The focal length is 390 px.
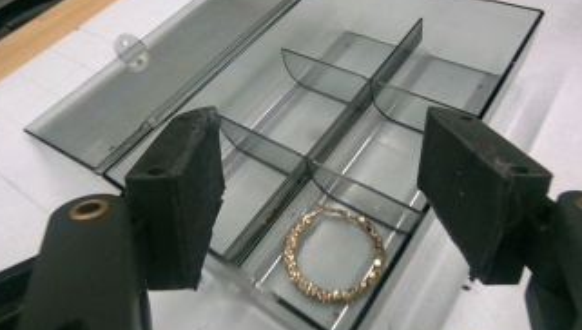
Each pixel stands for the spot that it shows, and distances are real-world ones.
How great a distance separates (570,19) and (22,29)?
45.8 centimetres

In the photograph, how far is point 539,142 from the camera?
0.195 meters

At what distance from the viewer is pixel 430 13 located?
0.724 ft

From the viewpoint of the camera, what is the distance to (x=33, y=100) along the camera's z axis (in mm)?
279

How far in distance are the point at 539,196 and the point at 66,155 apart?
24.8 centimetres

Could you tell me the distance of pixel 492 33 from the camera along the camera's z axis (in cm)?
20.7

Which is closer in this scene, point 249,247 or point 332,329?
point 332,329

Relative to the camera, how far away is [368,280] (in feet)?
0.545

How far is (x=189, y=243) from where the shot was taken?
8.1cm

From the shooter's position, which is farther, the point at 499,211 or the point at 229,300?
the point at 229,300

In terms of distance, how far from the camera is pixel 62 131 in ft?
0.833

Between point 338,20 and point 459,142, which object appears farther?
point 338,20

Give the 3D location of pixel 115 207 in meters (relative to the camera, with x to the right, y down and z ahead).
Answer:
(-0.033, 0.008, 0.074)

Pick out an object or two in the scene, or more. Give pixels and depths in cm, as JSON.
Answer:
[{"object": "box", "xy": [461, 35], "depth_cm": 22.0}]

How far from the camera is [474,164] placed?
8.0cm

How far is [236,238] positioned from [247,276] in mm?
17

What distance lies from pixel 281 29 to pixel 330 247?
12.6 centimetres

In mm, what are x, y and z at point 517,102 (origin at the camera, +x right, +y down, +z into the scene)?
(125, -35, 213)
